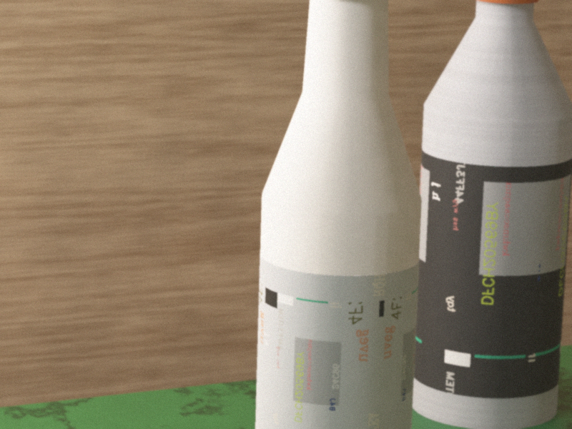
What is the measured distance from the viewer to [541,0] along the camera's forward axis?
1.366 meters

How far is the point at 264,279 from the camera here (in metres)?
0.748

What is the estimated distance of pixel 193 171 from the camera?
128.6cm

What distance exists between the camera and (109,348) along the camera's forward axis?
128.8 cm

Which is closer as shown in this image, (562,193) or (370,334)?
(370,334)

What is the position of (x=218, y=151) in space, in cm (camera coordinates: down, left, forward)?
(-4.0, 4.4, 129.0)

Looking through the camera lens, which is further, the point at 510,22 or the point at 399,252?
the point at 510,22

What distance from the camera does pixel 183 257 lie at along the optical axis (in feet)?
4.253

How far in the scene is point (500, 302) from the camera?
2.964ft

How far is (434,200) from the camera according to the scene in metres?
0.910

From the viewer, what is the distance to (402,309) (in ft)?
2.431

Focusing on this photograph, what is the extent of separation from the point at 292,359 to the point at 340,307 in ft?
0.092

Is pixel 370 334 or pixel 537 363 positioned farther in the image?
pixel 537 363

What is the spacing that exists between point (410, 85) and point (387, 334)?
61.6 centimetres

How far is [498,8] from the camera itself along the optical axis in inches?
35.27

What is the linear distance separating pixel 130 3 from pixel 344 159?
544mm

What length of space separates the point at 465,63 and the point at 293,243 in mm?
202

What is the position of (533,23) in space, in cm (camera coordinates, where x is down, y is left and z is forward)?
(-8.7, -11.2, 90.4)

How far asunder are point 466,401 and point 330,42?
251 mm

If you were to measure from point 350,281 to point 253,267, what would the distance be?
593mm

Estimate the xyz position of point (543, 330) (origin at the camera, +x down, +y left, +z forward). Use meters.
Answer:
(0.053, -0.118, 0.915)
